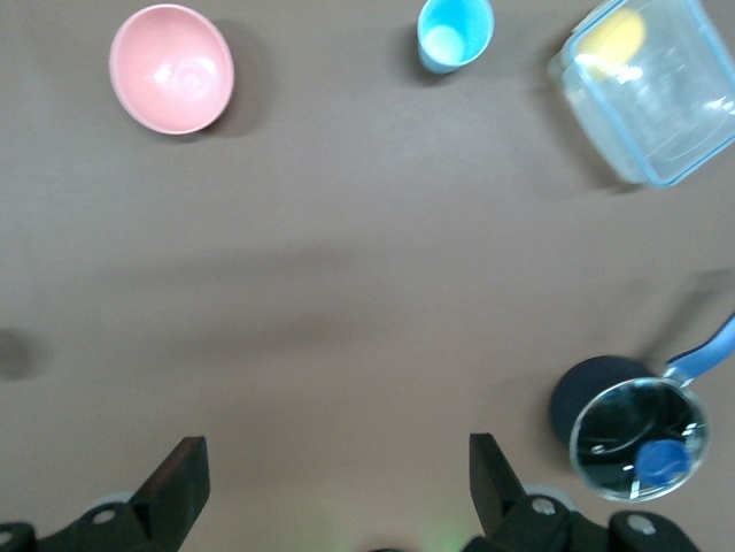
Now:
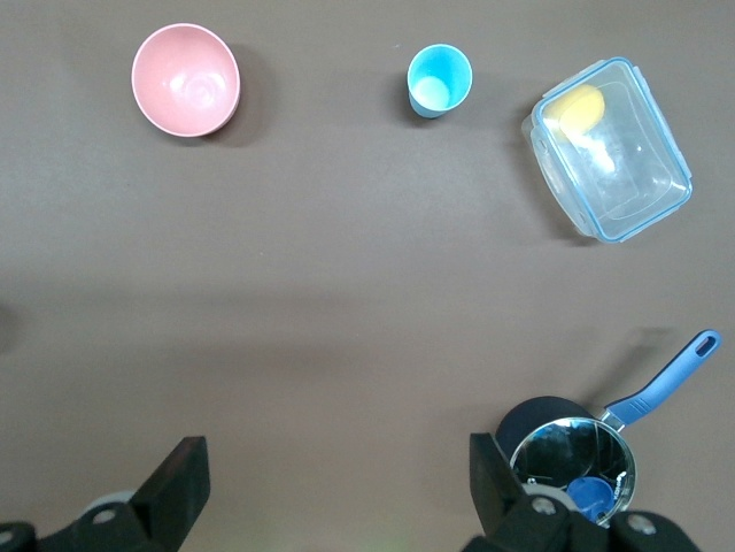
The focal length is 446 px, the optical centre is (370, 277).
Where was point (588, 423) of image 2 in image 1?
[652, 383]
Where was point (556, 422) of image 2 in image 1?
[618, 386]
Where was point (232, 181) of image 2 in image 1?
[239, 174]
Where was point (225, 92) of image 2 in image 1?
[217, 77]
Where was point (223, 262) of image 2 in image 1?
[243, 262]
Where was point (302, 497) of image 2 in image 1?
[359, 487]
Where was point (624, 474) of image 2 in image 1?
[693, 426]
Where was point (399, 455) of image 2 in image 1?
[452, 435]
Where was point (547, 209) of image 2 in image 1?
[585, 158]
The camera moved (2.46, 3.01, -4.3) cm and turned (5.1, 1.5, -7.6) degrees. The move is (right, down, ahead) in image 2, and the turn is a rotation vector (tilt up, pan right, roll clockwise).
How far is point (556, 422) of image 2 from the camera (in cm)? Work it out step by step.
Same point in image 1: (618, 386)
Lens distortion: small
With the camera's turn undone = (618, 386) rotated by (-5.1, -1.5, 7.6) degrees = (591, 459)
Parallax in y = 459 - 422 = 37 px
Pixels from centre = 459 - 277 = 182 px
Depth = (focal length · move down - pixels from centre · move ahead) / parallax = (446 · 3.01 - 182 · (-4.3)) / 37 = (1342.46 - (-782.6)) / 37 = 2125.06 / 37 = 57.4 cm
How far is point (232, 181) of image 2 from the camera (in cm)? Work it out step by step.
Same point in image 1: (239, 174)
Lens distortion: small
With the camera's turn undone = (239, 174) rotated by (-5.1, -1.5, 7.6) degrees = (241, 197)
Parallax in y = 197 - 181 = 16 px
Pixels from centre = 197 - 277 = -80 px
Depth = (focal length · move down - pixels from centre · move ahead) / parallax = (446 · 3.01 - (-80) · (-4.3)) / 16 = (1342.46 - 344) / 16 = 998.46 / 16 = 62.4 cm
